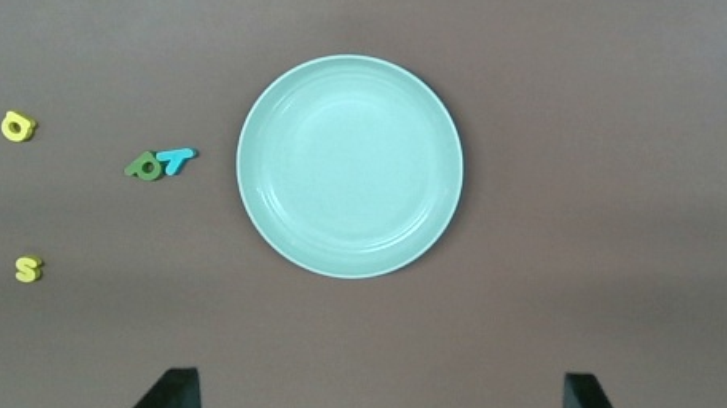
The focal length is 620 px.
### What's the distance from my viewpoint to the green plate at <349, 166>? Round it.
The camera is 56 cm from the green plate at <349, 166>.

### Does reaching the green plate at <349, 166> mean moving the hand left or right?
It's left for the green plate at <349, 166>.

